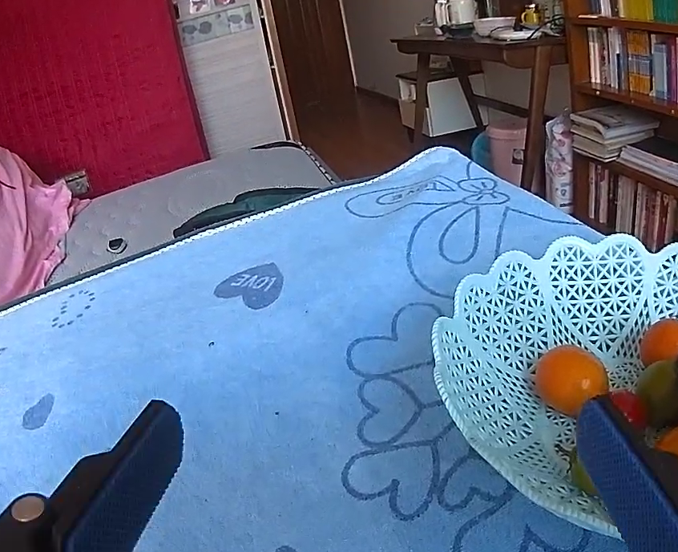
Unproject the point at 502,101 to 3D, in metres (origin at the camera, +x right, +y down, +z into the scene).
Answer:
(0.890, -0.964, 2.502)

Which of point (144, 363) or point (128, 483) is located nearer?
point (128, 483)

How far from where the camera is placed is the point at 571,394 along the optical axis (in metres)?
0.219

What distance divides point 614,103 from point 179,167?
8.025ft

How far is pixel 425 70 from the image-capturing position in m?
2.570

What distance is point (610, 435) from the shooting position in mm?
91

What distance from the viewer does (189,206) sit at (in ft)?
5.618

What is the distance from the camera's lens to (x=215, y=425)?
29.5cm

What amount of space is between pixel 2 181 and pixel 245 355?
1839 mm

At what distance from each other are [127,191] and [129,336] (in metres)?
1.955

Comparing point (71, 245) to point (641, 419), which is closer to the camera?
point (641, 419)

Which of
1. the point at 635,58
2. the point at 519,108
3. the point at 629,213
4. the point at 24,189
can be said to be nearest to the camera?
the point at 635,58

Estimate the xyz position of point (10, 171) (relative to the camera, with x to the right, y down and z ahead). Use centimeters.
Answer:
(-138.7, -42.1, 170.7)

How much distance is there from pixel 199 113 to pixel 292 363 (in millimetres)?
3106

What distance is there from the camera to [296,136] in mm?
3446

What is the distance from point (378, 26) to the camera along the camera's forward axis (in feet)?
13.435

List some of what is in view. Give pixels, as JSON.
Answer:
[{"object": "bed", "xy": [192, 206]}]

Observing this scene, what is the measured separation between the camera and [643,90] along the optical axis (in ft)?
4.334
